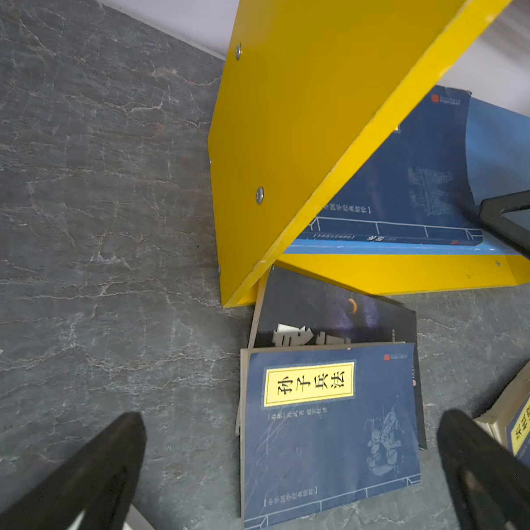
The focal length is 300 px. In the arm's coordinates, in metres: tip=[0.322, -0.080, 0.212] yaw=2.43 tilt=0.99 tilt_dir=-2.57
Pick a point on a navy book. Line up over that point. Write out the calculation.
Navy book: at (329, 442)
Spot straight below the gripper: (189, 426)
Gap right in the picture: about 0.122 m
Gap up in the picture: about -0.013 m
Picture right, in the arm's axes = (cos(yaw), sin(yaw)) = (cos(2.43), sin(2.43)) = (-0.757, 0.653)
Picture up, in the arm's axes = (-sin(yaw), cos(yaw)) = (-0.653, -0.757)
Move = gap right * picture right + gap up * picture up = 0.122 * (-0.757, 0.653) + (-0.013) * (-0.653, -0.757) = (-0.084, 0.090) m
Goal = tip + move = (0.322, -0.080) + (-0.084, 0.090) = (0.238, 0.010) m
Distance to move = sqrt((-0.084)^2 + 0.090^2) = 0.123 m
Lined up before the move (within 0.02 m)? 0.123 >= 0.02, so no
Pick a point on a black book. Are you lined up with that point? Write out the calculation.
Black book: at (305, 312)
Spot straight below the gripper: (189, 426)
Gap right in the picture: about 0.099 m
Gap up in the picture: about 0.098 m
Picture right, in the arm's axes = (cos(yaw), sin(yaw)) = (cos(2.43), sin(2.43)) = (-0.757, 0.653)
Picture up, in the arm's axes = (-sin(yaw), cos(yaw)) = (-0.653, -0.757)
Move = gap right * picture right + gap up * picture up = 0.099 * (-0.757, 0.653) + 0.098 * (-0.653, -0.757) = (-0.139, -0.010) m
Goal = tip + move = (0.322, -0.080) + (-0.139, -0.010) = (0.183, -0.090) m
Distance to move = sqrt((-0.139)^2 + (-0.010)^2) = 0.139 m
Lined up (within 0.02 m)? 0.139 >= 0.02, so no
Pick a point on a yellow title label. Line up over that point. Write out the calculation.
Yellow title label: at (320, 381)
Spot straight below the gripper: (189, 426)
Gap right in the picture: about 0.108 m
Gap up in the picture: about 0.034 m
Picture right, in the arm's axes = (cos(yaw), sin(yaw)) = (cos(2.43), sin(2.43)) = (-0.757, 0.653)
Picture up, in the arm's axes = (-sin(yaw), cos(yaw)) = (-0.653, -0.757)
Move = gap right * picture right + gap up * picture up = 0.108 * (-0.757, 0.653) + 0.034 * (-0.653, -0.757) = (-0.104, 0.045) m
Goal = tip + move = (0.322, -0.080) + (-0.104, 0.045) = (0.218, -0.035) m
Distance to move = sqrt((-0.104)^2 + 0.045^2) = 0.113 m
Lined up before the move (within 0.02 m)? 0.113 >= 0.02, so no
